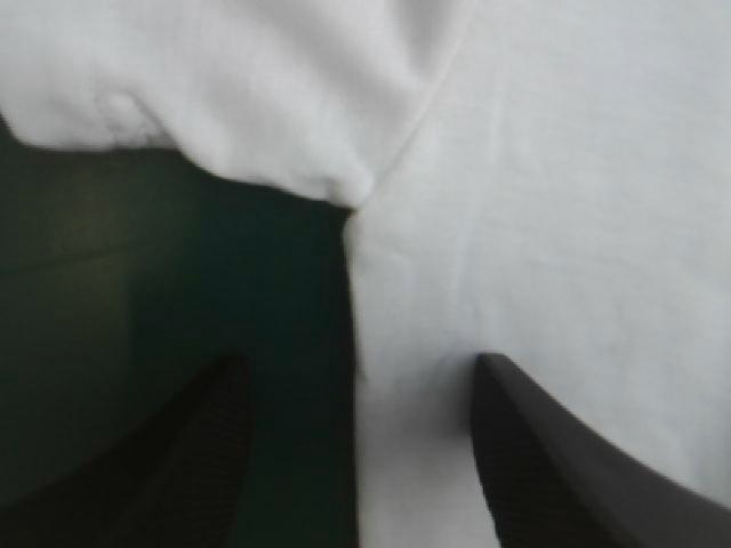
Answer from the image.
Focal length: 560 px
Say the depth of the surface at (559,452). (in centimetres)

8.0 centimeters.

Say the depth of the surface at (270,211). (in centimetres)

11.6 centimeters.

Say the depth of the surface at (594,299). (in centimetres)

12.1 centimeters.

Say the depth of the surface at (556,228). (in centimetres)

11.7 centimeters.

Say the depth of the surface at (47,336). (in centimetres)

12.2 centimeters.

